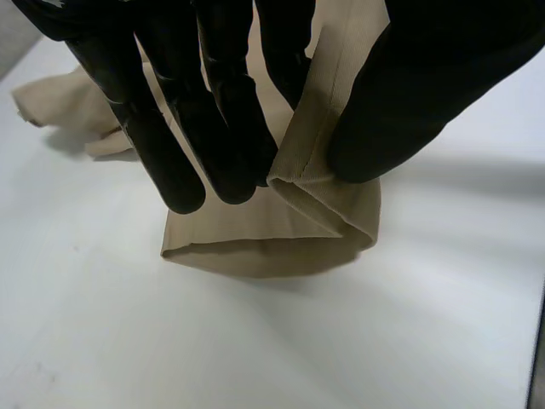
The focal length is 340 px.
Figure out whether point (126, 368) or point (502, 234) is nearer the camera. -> Point (502, 234).
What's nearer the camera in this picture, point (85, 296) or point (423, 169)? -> Point (423, 169).
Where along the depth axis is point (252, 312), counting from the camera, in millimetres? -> 251 mm.
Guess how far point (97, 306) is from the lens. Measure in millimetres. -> 300 mm.
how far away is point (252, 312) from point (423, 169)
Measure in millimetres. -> 173 mm.
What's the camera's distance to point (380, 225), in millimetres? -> 253 mm.
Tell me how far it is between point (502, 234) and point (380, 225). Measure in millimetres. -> 79 mm.
